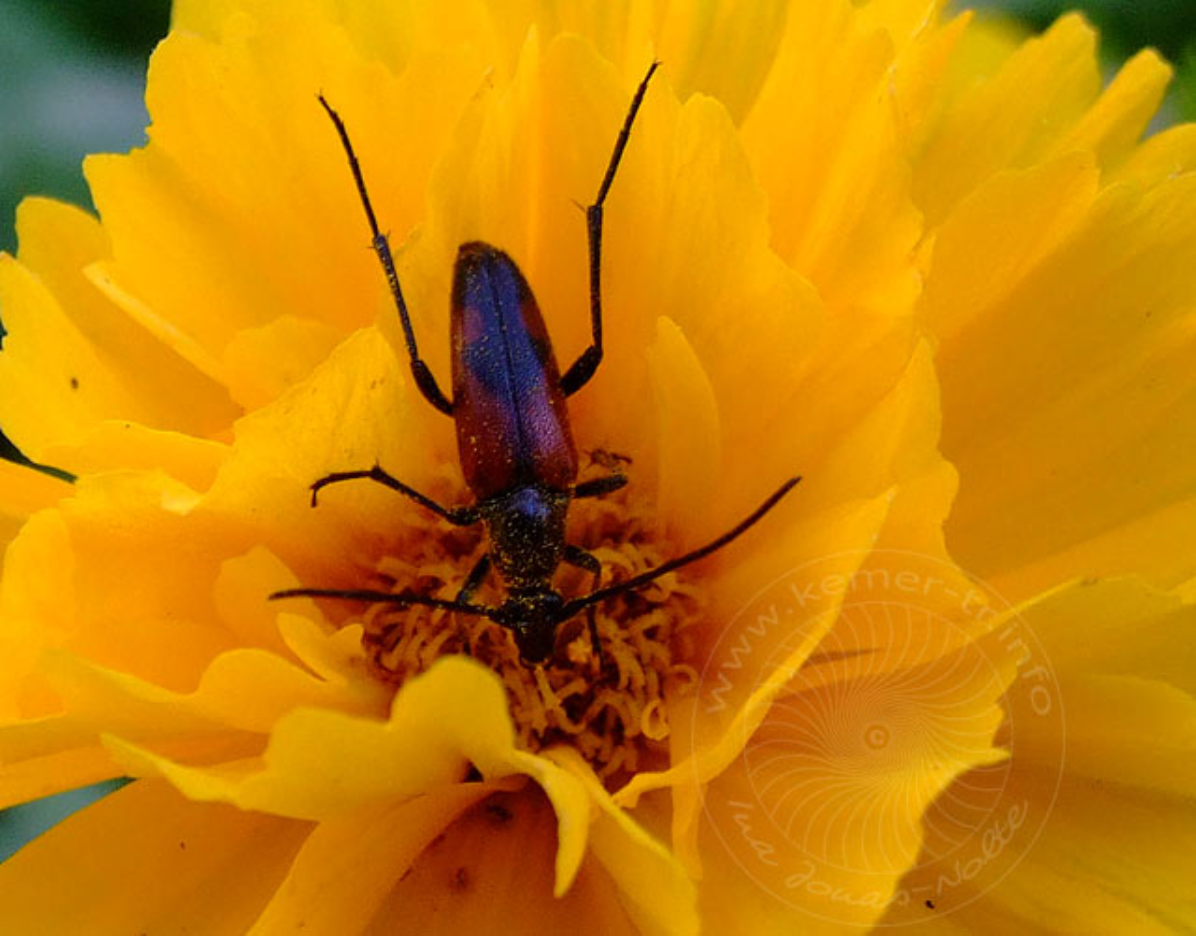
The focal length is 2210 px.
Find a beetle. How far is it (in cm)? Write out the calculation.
Pixel: (512, 432)
Edges: (322, 96), (535, 662)
Size in pixels = √((535 - 322)² + (662 - 96)²) = 605 px
Real size ≈ 1.3 cm
Depth = focal length × real size / size in pixels = 2210 × 1.3 / 605 = 4.7 cm
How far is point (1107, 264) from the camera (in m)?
0.05
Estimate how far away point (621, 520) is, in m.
0.05
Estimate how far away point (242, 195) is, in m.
0.05
